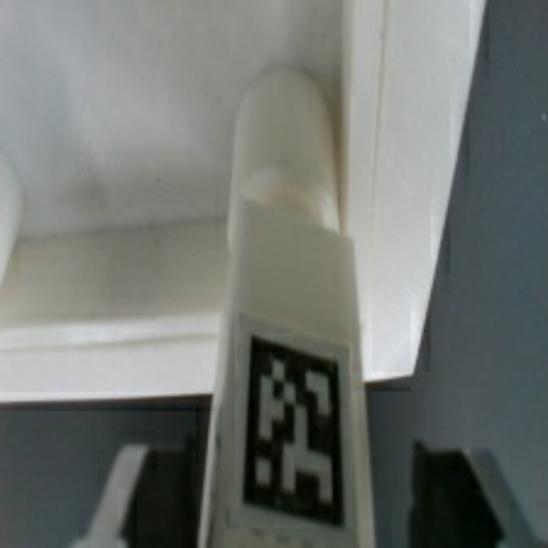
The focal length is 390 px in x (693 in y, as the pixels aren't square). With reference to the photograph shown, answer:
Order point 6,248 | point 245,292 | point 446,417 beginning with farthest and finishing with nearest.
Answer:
point 446,417
point 6,248
point 245,292

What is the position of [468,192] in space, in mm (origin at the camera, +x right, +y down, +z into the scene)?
(72, -16, 146)

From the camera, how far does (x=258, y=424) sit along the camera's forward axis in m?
0.068

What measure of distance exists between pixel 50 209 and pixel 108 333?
39 millimetres

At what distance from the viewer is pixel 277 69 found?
12.2cm

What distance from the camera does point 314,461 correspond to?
71 mm

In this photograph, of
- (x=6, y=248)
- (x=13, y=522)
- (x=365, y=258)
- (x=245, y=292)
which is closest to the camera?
(x=245, y=292)

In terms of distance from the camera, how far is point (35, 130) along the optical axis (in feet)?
0.442

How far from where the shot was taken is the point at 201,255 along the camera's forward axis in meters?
0.145

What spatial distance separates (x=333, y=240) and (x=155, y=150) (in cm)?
8.0

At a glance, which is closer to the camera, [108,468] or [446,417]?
[446,417]

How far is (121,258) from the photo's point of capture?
14.8cm

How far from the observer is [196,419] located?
0.228 m

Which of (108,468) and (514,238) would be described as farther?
(108,468)

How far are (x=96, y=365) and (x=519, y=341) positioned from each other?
0.190 metres

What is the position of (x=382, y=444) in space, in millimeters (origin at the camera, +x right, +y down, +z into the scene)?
(64, 60, 236)

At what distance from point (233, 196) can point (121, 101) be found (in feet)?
0.149

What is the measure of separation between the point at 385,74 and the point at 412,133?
0.013 meters

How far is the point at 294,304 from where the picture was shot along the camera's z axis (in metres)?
0.078

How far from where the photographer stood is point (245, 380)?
0.071 metres

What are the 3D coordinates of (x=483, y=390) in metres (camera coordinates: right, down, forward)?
(0.109, 0.036, 0.206)

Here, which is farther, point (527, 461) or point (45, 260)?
point (527, 461)

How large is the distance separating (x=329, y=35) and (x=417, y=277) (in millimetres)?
51
